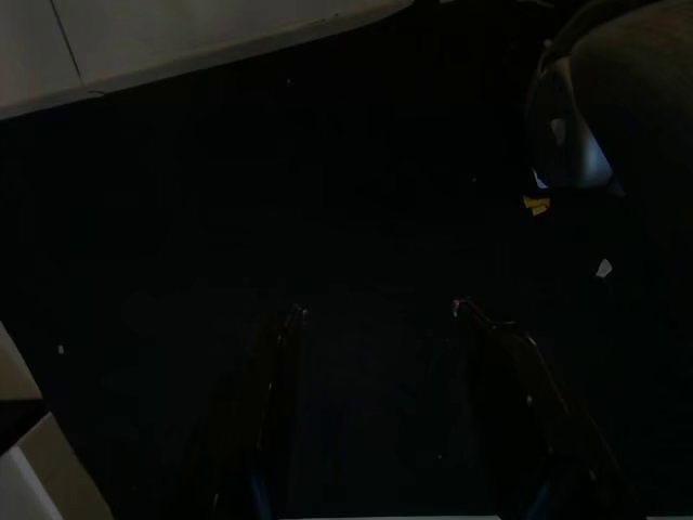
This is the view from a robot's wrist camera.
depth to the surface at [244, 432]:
7cm.
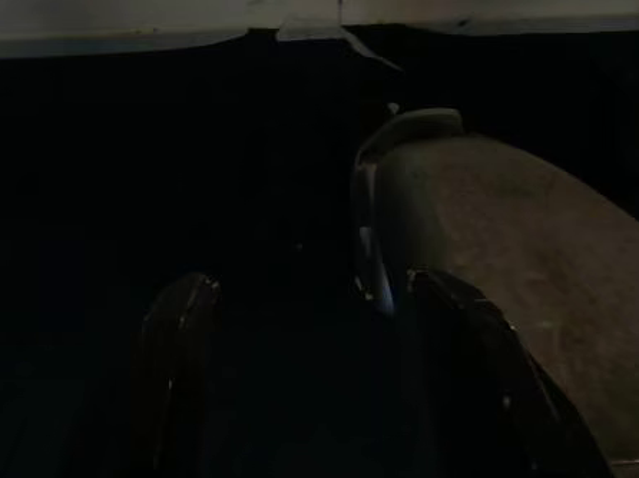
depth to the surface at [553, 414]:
8cm.
